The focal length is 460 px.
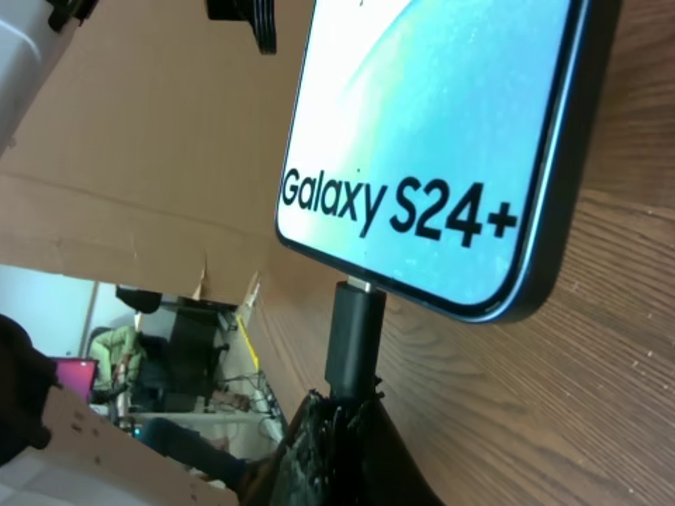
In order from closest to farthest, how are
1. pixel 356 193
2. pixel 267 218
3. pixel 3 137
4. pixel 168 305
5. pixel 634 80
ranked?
pixel 356 193, pixel 3 137, pixel 634 80, pixel 267 218, pixel 168 305

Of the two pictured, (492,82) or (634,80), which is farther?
(634,80)

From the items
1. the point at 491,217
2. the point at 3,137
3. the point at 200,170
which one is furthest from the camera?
the point at 200,170

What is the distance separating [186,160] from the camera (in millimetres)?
780

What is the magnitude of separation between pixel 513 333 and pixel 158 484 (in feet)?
0.918

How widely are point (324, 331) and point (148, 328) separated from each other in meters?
3.053

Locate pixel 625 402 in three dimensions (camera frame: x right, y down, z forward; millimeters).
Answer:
(177, 92, 272)

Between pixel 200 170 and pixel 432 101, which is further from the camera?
pixel 200 170

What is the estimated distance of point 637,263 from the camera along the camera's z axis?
282 millimetres

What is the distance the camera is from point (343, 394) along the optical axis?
0.086 metres

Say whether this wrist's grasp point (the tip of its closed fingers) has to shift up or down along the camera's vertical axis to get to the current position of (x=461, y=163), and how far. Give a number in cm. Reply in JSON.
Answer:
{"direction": "up", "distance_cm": 4.7}

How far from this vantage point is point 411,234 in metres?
0.073

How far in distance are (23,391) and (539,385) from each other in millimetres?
331

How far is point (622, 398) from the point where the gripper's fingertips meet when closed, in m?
0.255

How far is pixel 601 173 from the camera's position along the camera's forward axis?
315 millimetres

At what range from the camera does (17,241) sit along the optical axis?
71.0 cm

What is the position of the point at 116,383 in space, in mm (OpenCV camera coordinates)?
(-1508, 888, 3161)

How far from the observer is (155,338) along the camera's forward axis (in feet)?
10.863

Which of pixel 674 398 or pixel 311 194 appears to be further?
pixel 674 398

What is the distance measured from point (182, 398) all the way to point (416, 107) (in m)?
3.543

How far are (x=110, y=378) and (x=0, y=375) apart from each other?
3369mm

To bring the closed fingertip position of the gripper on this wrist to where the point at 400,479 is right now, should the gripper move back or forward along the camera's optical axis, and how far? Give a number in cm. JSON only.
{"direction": "back", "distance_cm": 3.6}

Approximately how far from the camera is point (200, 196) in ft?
2.650

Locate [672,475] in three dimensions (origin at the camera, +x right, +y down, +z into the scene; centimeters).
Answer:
(18.5, 12.3, 24.3)

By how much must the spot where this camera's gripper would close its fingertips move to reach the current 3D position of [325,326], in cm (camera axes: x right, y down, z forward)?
(-1.9, 6.7, 53.6)

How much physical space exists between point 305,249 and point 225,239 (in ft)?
2.555

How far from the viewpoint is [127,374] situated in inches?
125.74
